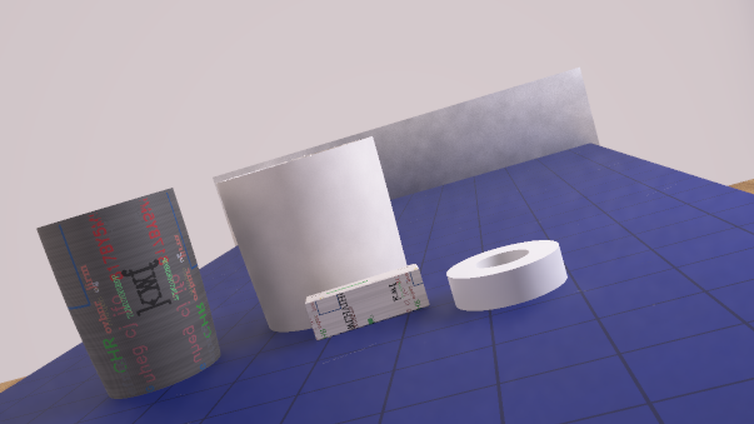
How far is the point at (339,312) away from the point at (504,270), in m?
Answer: 0.106
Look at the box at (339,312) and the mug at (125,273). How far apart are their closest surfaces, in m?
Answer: 0.066
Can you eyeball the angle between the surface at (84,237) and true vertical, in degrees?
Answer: 0
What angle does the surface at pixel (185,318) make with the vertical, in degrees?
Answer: 4
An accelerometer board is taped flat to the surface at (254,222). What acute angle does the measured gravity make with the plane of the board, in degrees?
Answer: 2
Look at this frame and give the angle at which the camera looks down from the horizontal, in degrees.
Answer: 6
